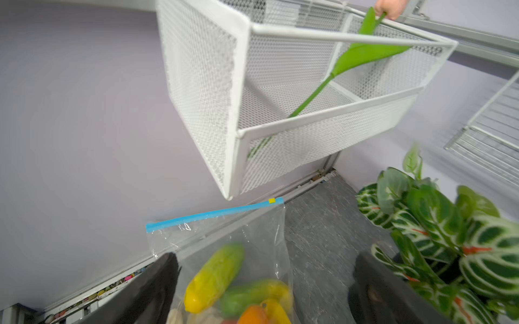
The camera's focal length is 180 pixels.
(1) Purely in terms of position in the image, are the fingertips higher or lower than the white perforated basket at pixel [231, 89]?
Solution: lower
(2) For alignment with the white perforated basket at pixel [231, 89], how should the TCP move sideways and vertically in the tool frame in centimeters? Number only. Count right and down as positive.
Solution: [-1, -8]
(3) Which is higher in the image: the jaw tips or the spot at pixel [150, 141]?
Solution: the spot at pixel [150, 141]
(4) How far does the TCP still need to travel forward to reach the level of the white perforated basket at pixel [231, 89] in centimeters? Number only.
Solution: 3
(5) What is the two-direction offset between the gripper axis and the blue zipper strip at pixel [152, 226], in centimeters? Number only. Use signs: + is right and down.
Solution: [-21, 17]
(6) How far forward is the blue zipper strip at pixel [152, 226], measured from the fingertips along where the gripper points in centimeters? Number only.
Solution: 19
